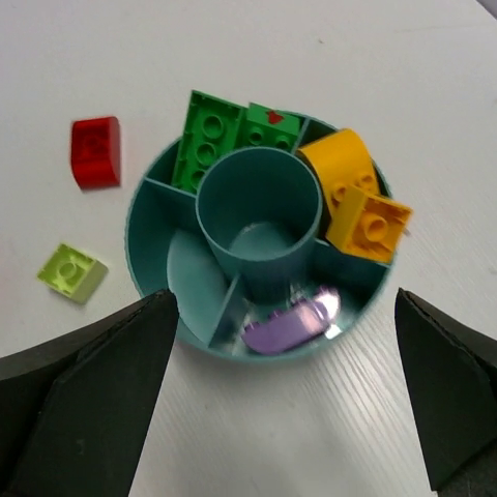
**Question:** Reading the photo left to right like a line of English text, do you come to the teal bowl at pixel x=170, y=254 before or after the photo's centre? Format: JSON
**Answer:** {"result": "before"}

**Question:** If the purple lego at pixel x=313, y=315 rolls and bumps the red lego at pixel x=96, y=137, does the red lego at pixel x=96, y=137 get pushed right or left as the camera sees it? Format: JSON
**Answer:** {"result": "left"}

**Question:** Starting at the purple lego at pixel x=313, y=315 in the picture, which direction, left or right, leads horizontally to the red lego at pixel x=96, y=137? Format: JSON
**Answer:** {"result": "left"}

